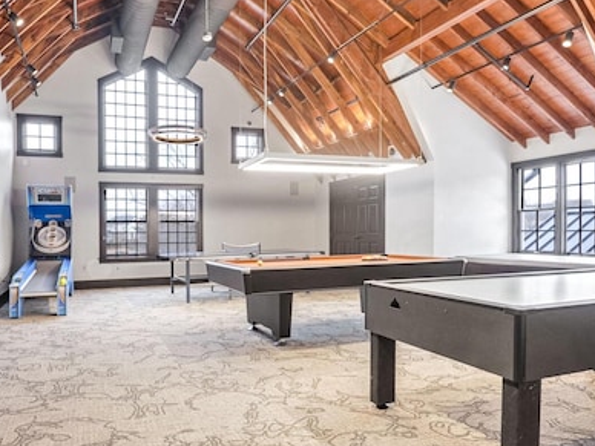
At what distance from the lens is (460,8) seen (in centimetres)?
663

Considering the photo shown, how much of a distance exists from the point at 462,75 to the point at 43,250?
8.37 m

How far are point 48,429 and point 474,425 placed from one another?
2.91 m

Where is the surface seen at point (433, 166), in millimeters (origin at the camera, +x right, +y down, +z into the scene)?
(2498, -1064, 9304)

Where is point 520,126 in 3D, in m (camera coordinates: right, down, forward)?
(4.12, -1.81, 9.49)

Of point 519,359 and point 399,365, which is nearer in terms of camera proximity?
point 519,359

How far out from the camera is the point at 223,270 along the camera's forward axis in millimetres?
5714

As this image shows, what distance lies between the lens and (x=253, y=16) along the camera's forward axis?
30.4 ft

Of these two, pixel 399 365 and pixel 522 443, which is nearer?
pixel 522 443

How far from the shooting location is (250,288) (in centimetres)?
509

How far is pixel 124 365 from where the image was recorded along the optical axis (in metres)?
4.55

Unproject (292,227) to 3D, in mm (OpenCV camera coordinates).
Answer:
(-194, 127, 12615)

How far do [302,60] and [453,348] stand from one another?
7.81m

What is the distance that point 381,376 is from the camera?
3639 millimetres

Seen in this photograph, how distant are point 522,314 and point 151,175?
32.2 feet

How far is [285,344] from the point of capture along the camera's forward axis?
5.58 meters

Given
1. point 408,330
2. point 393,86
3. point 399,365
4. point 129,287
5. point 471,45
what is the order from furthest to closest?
point 129,287, point 393,86, point 471,45, point 399,365, point 408,330

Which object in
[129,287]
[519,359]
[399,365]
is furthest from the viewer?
[129,287]

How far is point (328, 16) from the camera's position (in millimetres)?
8056

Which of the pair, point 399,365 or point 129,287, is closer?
point 399,365

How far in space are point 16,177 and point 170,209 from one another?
352 centimetres

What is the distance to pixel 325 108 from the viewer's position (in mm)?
10573

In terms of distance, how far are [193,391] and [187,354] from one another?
116 cm
